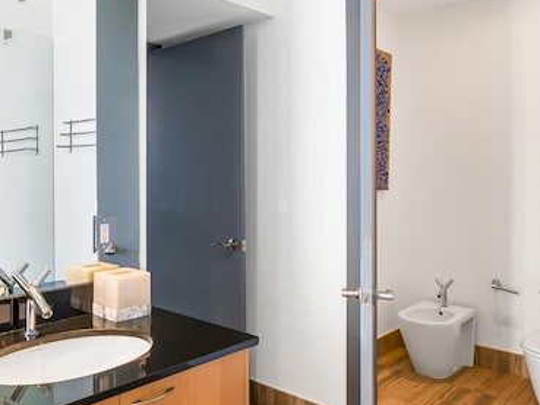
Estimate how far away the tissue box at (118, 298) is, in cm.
160.1
